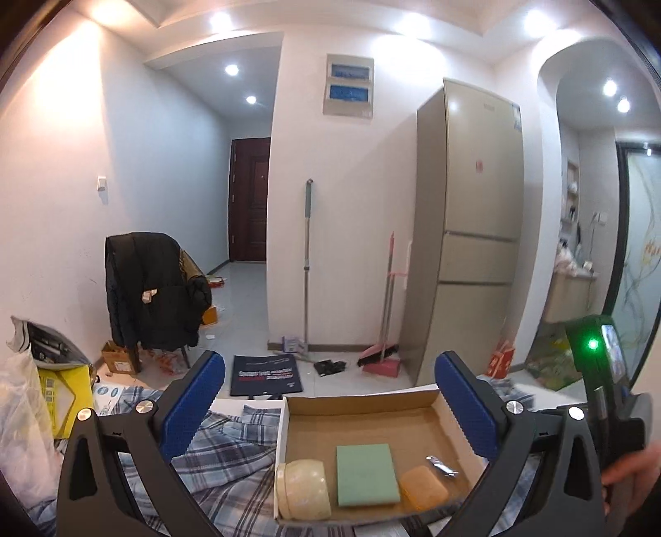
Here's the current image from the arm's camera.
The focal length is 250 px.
Prompt: i need the depth for the surface at column 234, row 298
I need it in m.
Response: 2.71 m

Prompt: Taking 0.7 m as the threshold, is the surface at column 457, row 248 beyond it from the camera? Yes or no?
Response: Yes

Prompt: With the surface at column 469, row 310 as zero, what's the depth of the surface at column 358, row 298? I need it in m.
Response: 0.47 m

Prompt: Please report the distance between the lens and the surface at column 207, row 425. I need it in m.
Response: 0.27 m

